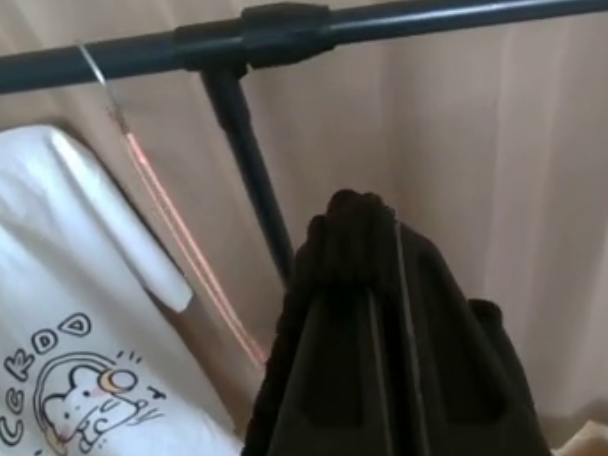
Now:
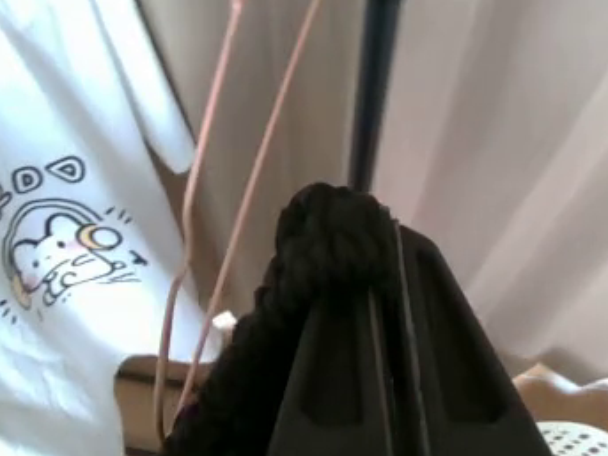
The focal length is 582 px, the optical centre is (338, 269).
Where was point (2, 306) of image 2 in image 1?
[38, 455]
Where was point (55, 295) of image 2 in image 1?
[91, 442]
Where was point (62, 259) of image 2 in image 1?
[91, 408]
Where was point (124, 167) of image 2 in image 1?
[128, 314]
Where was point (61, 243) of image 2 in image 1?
[86, 393]
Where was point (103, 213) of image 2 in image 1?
[115, 357]
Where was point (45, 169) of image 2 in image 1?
[57, 329]
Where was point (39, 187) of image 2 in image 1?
[56, 345]
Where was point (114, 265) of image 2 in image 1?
[137, 404]
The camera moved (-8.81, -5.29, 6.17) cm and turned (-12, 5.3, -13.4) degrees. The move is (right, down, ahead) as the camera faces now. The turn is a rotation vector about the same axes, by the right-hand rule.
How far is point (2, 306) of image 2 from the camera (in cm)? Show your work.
Match in image 1: (38, 455)
Lens distortion: small
Without the rotation = (38, 455) rotated by (12, -5.3, 13.4) degrees = (-45, 254)
Disparity in y = 254 - 306 = -52 px
Pixels from centre = 254 - 269 = -15 px
Depth = (focal length × move down - pixels from centre × move ahead) / disparity = (582 × (-5.29) - (-15) × 6.17) / (-52) = (-3078.78 - (-92.55)) / (-52) = -2986.23 / (-52) = 57.4 cm
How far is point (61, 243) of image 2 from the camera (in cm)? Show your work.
Match in image 1: (86, 393)
Lens distortion: small
Without the rotation = (86, 393) rotated by (12, -5.3, 13.4) degrees = (14, 203)
Disparity in x = 14 - 61 = -47 px
Pixels from centre = 14 - 338 = -324 px
Depth = (focal length × move right - pixels from centre × move ahead) / disparity = (582 × (-8.81) - (-324) × 6.17) / (-47) = (-5127.42 - (-1999.08)) / (-47) = -3128.34 / (-47) = 66.6 cm
